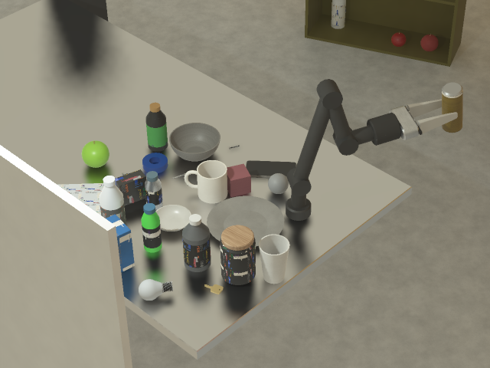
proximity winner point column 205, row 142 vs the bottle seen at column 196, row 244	The bottle seen at column 196, row 244
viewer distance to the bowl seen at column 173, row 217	2.87 m
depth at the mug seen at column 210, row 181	2.87 m
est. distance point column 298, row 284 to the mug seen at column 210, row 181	0.85 m
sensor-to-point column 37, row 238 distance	2.31 m
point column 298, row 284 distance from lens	3.60 m
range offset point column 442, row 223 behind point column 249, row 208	0.94 m
